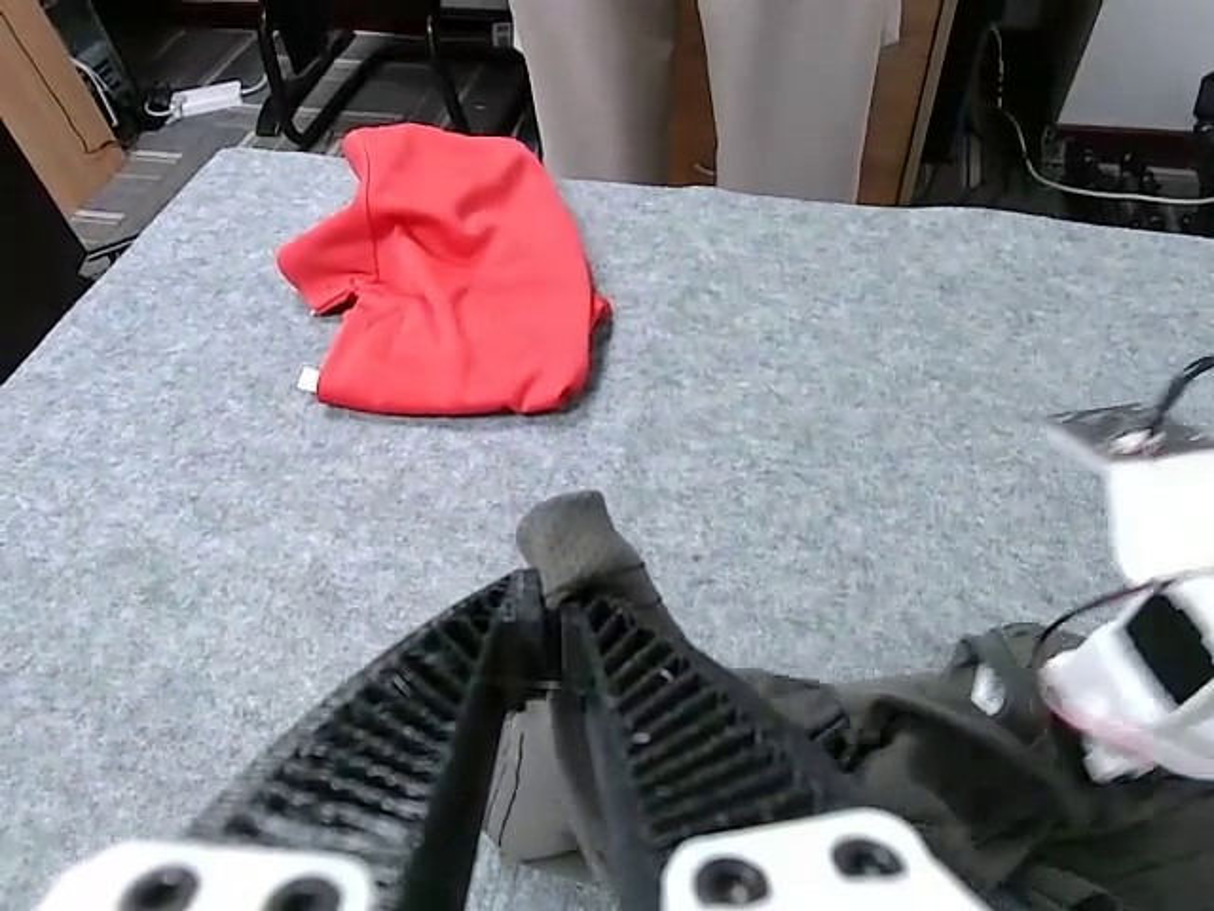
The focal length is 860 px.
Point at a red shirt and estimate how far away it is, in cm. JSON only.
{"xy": [448, 266], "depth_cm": 60.7}
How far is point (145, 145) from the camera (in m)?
2.83
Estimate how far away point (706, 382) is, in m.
0.52
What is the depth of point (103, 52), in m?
2.66
